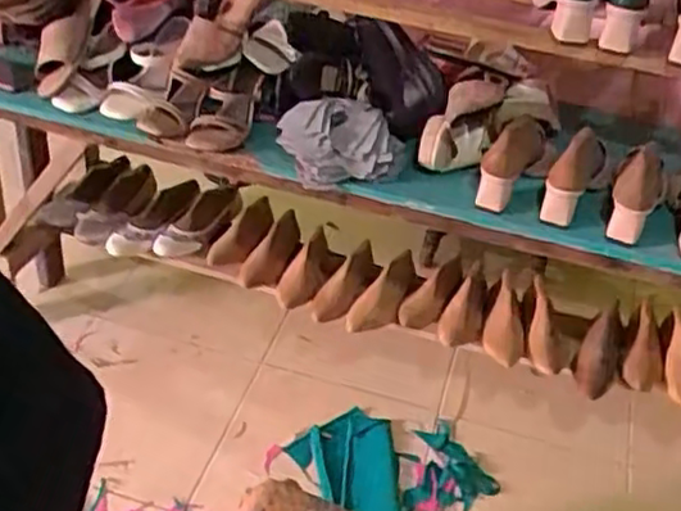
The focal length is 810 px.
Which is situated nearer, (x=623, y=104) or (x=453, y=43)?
(x=453, y=43)

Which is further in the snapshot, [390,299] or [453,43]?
[390,299]

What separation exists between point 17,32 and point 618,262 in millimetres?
1171

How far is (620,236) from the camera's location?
3.995ft

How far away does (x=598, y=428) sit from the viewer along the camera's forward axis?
5.809 feet

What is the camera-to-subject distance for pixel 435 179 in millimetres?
1311

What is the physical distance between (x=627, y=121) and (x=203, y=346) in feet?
3.521

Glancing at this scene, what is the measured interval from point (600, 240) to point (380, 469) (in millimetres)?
693

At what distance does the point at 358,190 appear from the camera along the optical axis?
1291 mm

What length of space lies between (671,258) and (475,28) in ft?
1.546

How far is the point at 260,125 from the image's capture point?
141.3 cm

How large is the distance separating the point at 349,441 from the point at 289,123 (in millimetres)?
700

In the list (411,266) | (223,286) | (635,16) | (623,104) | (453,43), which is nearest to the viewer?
(635,16)

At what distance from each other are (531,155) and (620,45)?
215mm

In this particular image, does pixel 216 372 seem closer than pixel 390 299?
No

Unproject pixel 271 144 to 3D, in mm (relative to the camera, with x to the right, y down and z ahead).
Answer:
(-115, -185, 1351)

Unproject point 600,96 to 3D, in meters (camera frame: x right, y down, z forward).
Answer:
(0.507, -0.308, 1.559)

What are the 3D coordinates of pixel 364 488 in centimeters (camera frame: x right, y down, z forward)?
(4.9, 46.4, 161.0)

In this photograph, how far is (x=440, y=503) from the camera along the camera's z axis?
1587 mm

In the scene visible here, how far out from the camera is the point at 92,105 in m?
1.447

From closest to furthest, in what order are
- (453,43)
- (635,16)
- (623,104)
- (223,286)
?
(635,16)
(453,43)
(623,104)
(223,286)

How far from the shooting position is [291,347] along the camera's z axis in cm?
190.2

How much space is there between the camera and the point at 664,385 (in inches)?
60.64
